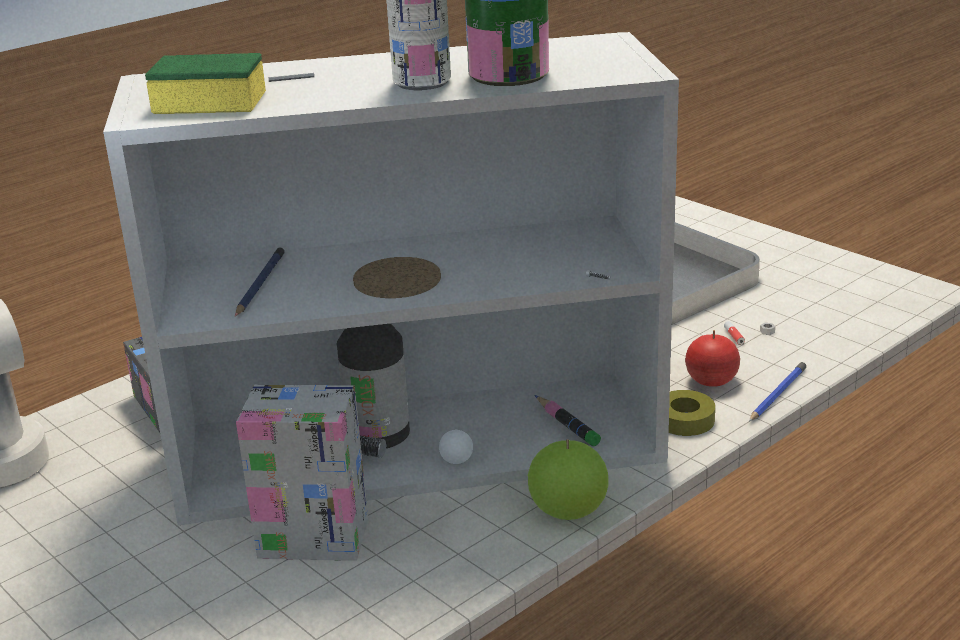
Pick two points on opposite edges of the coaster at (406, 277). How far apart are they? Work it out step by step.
Physical span ≈ 8.6 cm
Endpoints: (353, 277), (440, 277)
Span in pixels = 440 − 353 = 87 px
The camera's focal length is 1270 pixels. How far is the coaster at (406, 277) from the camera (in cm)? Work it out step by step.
Distance from the camera = focal length × physical span / span in pixels = 1270 × 8.6 / 87 = 125.5 cm
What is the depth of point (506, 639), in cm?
209.1
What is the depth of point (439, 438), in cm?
135.2
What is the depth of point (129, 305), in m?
3.26
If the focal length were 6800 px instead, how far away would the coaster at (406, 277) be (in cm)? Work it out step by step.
Distance from the camera = focal length × physical span / span in pixels = 6800 × 8.6 / 87 = 672.2 cm
